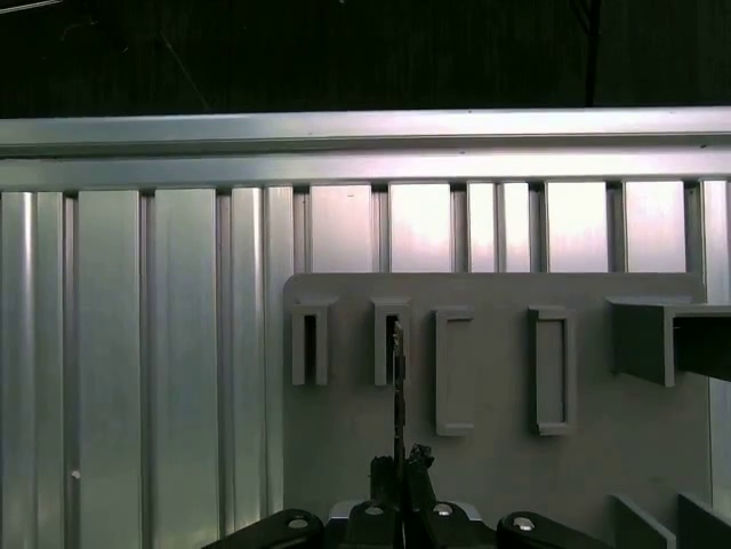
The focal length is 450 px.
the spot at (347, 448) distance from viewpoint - 21.9 cm
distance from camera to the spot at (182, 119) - 22.5 cm
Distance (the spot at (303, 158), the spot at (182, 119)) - 6.4 cm
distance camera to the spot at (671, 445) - 21.9 cm
